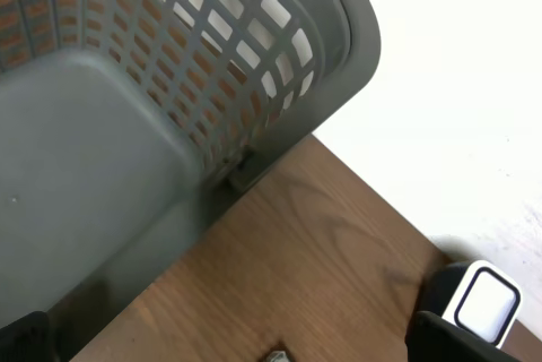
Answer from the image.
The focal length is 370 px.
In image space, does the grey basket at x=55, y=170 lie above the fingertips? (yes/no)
yes
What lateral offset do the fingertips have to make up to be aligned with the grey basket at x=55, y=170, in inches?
7 inches to the left
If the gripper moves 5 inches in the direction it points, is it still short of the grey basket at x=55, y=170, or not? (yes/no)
yes
